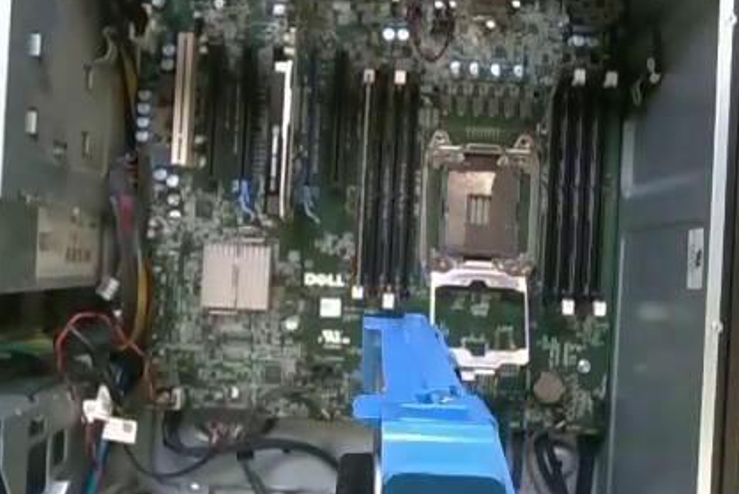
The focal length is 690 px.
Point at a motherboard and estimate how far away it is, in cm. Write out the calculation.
Pixel: (396, 147)
Edges: (149, 200), (614, 200)
Apparent size = 614 - 149 = 465 px
True size: about 30.8 cm
Distance from the camera = focal length * true size / apparent size = 690 * 30.8 / 465 = 45.7 cm
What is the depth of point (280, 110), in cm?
38.9
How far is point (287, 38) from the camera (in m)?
0.40
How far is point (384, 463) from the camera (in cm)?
10.7
